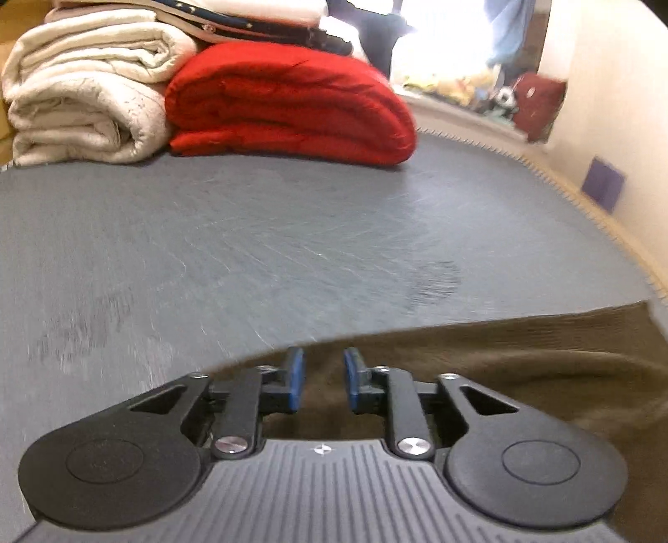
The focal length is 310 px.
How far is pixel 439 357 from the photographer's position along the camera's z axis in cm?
31.0

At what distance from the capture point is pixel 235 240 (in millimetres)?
420

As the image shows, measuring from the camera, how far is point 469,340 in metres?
0.332

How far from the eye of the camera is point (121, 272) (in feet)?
1.108

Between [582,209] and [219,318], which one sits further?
[582,209]

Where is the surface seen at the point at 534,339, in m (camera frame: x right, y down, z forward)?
(0.263, 0.078, 0.332)

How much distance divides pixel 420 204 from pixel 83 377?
2.014 feet

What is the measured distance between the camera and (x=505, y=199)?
734 mm

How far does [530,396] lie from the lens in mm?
272

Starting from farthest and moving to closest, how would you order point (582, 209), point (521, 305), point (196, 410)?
point (582, 209)
point (521, 305)
point (196, 410)

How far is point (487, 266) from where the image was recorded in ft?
1.538

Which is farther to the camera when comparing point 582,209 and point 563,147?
point 563,147

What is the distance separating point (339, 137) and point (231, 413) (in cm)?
66.2

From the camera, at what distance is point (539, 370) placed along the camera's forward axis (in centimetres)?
28.4

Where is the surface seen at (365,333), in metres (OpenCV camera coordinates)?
(0.037, 0.057, 0.319)

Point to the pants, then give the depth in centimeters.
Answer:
(522, 368), 28.5 centimeters

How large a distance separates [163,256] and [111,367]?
0.568 feet

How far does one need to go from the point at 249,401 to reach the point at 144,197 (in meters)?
0.528
